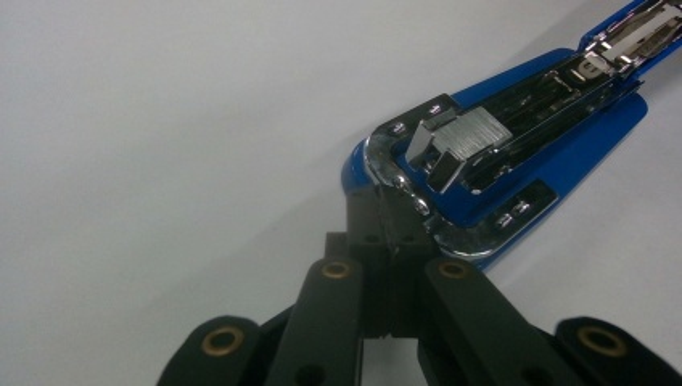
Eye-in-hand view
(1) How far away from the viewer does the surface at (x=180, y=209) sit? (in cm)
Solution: The surface at (x=180, y=209) has a depth from the camera of 10.6 centimetres.
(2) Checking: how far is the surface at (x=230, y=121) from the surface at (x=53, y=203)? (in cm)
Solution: Measured point to point, the surface at (x=230, y=121) and the surface at (x=53, y=203) are 5.9 centimetres apart.
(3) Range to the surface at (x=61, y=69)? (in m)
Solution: The depth of the surface at (x=61, y=69) is 0.128 metres.
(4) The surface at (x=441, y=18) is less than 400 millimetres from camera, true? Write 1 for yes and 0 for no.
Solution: 1
